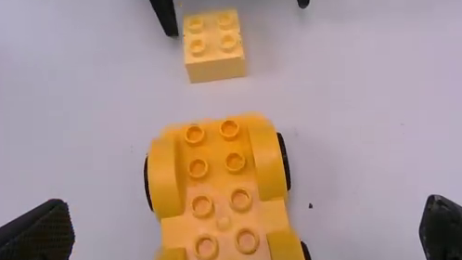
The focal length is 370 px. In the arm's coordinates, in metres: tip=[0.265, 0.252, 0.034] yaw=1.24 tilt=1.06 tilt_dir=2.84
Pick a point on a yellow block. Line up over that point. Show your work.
Yellow block: at (213, 44)
Spot straight below the gripper: (252, 254)
Gap right in the image ≈ -0.019 m
Gap up in the image ≈ 0.105 m
Image right, in the arm's axes = (cos(yaw), sin(yaw)) = (cos(1.24), sin(1.24)) = (0.325, 0.946)
Image up, in the arm's axes = (-sin(yaw), cos(yaw)) = (-0.946, 0.325)
Move = gap right · image right + gap up · image up = -0.019 · (0.325, 0.946) + 0.105 · (-0.946, 0.325) = (-0.106, 0.016) m
Target = tip + move = (0.265, 0.252) + (-0.106, 0.016) = (0.159, 0.268) m
Distance to move = √((-0.106)² + 0.016²) = 0.107 m
Lined up to begin with (within 0.02 m)? 0.107 ≥ 0.02, so no
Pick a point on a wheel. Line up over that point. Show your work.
Wheel: at (288, 171)
Spot straight below the gripper: (252, 254)
Gap right in the image ≈ 0.015 m
Gap up in the image ≈ 0.035 m
Image right, in the arm's axes = (cos(yaw), sin(yaw)) = (cos(1.24), sin(1.24)) = (0.325, 0.946)
Image up, in the arm's axes = (-sin(yaw), cos(yaw)) = (-0.946, 0.325)
Move = gap right · image right + gap up · image up = 0.015 · (0.325, 0.946) + 0.035 · (-0.946, 0.325) = (-0.028, 0.026) m
Target = tip + move = (0.265, 0.252) + (-0.028, 0.026) = (0.237, 0.278) m
Distance to move = √((-0.028)² + 0.026²) = 0.038 m
Lined up to begin with (within 0.02 m)? 0.038 ≥ 0.02, so no
